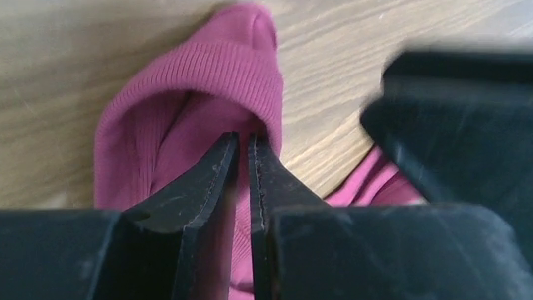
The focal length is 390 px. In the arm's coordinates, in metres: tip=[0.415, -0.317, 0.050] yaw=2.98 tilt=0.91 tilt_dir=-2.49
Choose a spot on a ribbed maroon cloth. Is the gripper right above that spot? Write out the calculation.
Ribbed maroon cloth: at (226, 63)
Going straight down, the gripper lands at: (197, 120)
Error right in the picture ≈ -0.015 m, ignoring height (the point only appears right of the landing spot because of the viewpoint)
Error up in the picture ≈ 0.033 m
Picture right, in the arm's axes = (cos(yaw), sin(yaw)) = (cos(2.98), sin(2.98)) = (-0.987, 0.161)
Picture up, in the arm's axes = (-sin(yaw), cos(yaw)) = (-0.161, -0.987)
Move = error right × picture right + error up × picture up = -0.015 × (-0.987, 0.161) + 0.033 × (-0.161, -0.987) = (0.009, -0.035) m
Target = tip + move = (0.415, -0.317) + (0.009, -0.035) = (0.424, -0.352) m
Distance to move = √(0.009² + (-0.035)²) = 0.036 m
Lined up (within 0.02 m)? 0.036 ≥ 0.02, so no
